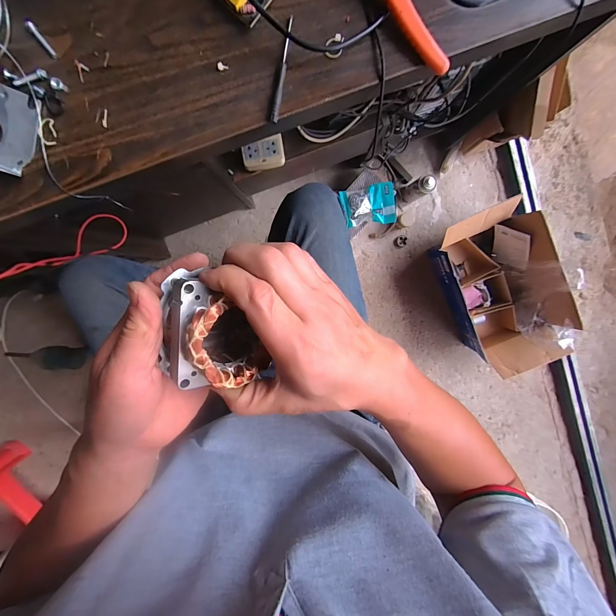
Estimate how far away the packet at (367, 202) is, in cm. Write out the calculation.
Edge pixels: (341, 206), (395, 193)
Actual size across the line of sight ~ 15.8 cm
Size in pixels = sqrt((395 - 341)**2 + (206 - 193)**2) = 56 px
Focal length ~ 300 px
Distance = focal length * actual size / size in pixels = 300 * 15.8 / 56 = 84.6 cm
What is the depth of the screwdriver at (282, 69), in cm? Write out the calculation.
Edge pixels: (290, 16), (273, 123)
Actual size across the line of sight ~ 8.5 cm
Size in pixels = sqrt((290 - 273)**2 + (123 - 16)**2) = 108 px
Distance = focal length * actual size / size in pixels = 300 * 8.5 / 108 = 23.6 cm
